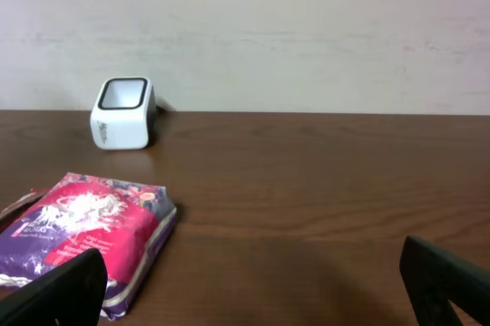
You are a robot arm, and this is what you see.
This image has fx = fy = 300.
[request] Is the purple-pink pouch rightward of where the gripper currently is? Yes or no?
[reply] no
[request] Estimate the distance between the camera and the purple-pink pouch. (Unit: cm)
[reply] 26
